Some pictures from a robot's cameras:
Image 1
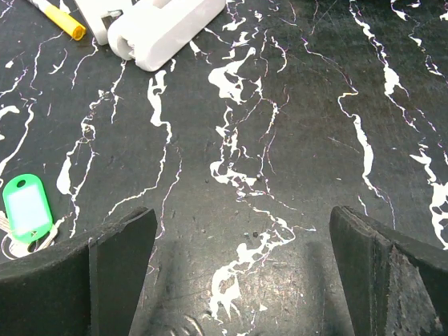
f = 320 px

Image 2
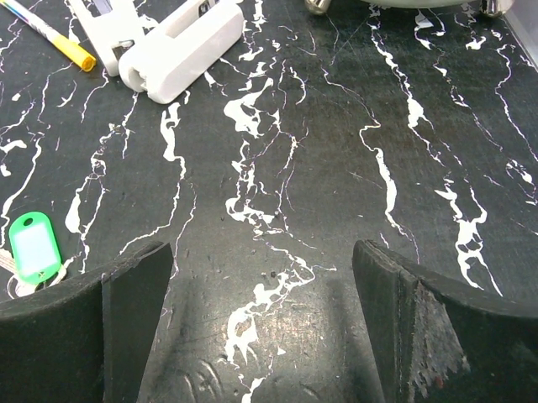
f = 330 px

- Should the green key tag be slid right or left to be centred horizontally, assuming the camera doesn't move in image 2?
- Right
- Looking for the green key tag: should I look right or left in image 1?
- Left
